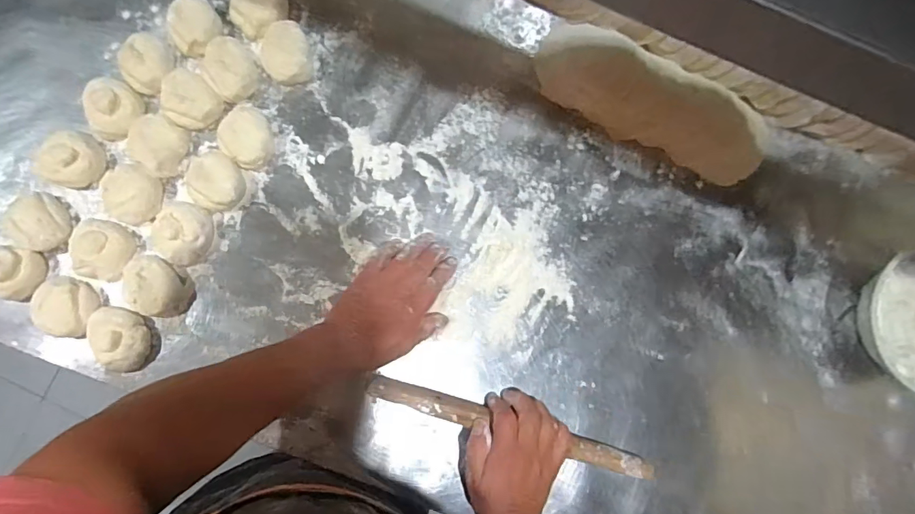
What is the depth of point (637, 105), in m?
0.51
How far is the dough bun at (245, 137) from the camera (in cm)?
50.1
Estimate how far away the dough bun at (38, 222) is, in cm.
47.3
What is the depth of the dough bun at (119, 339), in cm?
48.5
